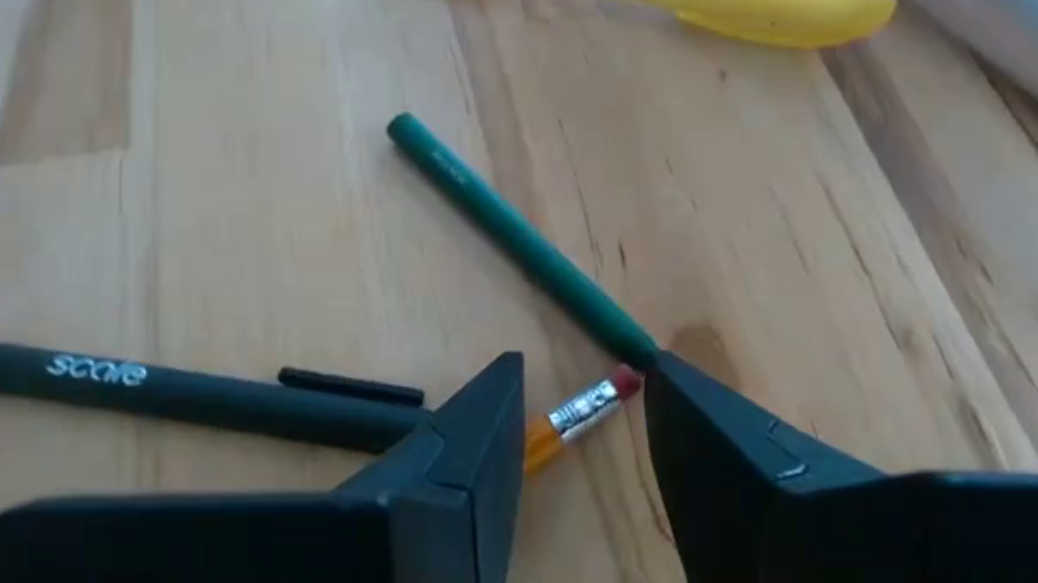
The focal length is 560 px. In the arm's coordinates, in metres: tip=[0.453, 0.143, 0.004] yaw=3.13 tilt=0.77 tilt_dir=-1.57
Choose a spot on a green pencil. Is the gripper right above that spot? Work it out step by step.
Green pencil: pixel (522, 259)
Where the gripper would land: (581, 380)
Gap right in the image: about -0.012 m
Gap up in the image: about 0.026 m
Image right, in the arm's axes = (cos(yaw), sin(yaw)) = (cos(3.13), sin(3.13)) = (-1.000, 0.012)
Image up, in the arm's axes = (-sin(yaw), cos(yaw)) = (-0.012, -1.000)
Move = gap right * image right + gap up * image up = -0.012 * (-1.000, 0.012) + 0.026 * (-0.012, -1.000) = (0.012, -0.026) m
Goal = tip + move = (0.453, 0.143) + (0.012, -0.026) = (0.465, 0.117) m
Distance to move = sqrt(0.012^2 + (-0.026)^2) = 0.029 m
Lined up (within 0.02 m)? 0.029 >= 0.02, so no
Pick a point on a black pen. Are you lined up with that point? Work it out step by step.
Black pen: pixel (197, 395)
Where the gripper would land: (581, 380)
Gap right in the image: about -0.074 m
Gap up in the image: about -0.006 m
Image right, in the arm's axes = (cos(yaw), sin(yaw)) = (cos(3.13), sin(3.13)) = (-1.000, 0.012)
Image up, in the arm's axes = (-sin(yaw), cos(yaw)) = (-0.012, -1.000)
Move = gap right * image right + gap up * image up = -0.074 * (-1.000, 0.012) + (-0.006) * (-0.012, -1.000) = (0.074, 0.005) m
Goal = tip + move = (0.453, 0.143) + (0.074, 0.005) = (0.527, 0.148) m
Distance to move = sqrt(0.074^2 + 0.005^2) = 0.074 m
Lined up (within 0.02 m)? 0.074 >= 0.02, so no
